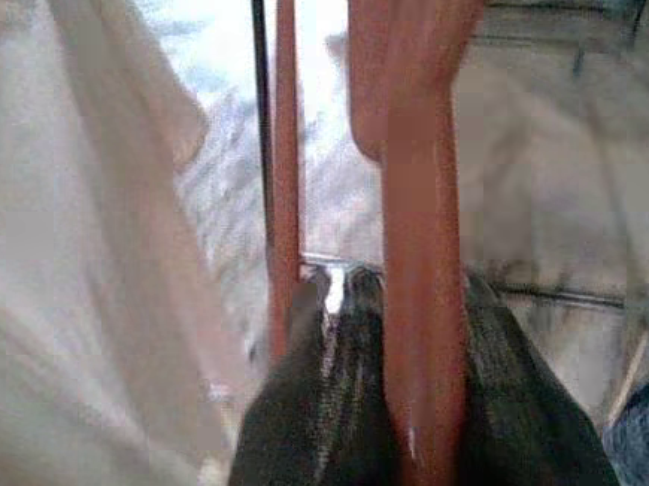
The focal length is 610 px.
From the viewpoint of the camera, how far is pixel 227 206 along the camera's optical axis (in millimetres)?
1020

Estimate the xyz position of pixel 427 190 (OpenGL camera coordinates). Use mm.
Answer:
(10, 5, -61)

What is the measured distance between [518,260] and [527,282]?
0.132 feet

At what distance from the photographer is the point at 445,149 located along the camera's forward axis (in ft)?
0.203

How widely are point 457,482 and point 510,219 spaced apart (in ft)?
3.028

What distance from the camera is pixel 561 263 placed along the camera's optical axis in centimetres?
87.8

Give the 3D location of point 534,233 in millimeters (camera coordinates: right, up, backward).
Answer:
(325, 14, -916)

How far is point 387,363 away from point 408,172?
0.020 metres

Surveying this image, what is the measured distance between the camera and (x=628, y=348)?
79.2 cm

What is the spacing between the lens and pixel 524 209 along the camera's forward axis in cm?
94.7

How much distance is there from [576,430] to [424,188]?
2.8 cm

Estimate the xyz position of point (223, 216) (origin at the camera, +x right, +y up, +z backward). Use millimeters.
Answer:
(-167, 41, -1007)

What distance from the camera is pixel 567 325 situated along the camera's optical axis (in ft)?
2.677

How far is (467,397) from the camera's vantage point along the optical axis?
6.0 centimetres

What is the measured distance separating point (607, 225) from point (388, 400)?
958 millimetres

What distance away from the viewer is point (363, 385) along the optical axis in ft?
0.201

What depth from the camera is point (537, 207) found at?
0.947 m
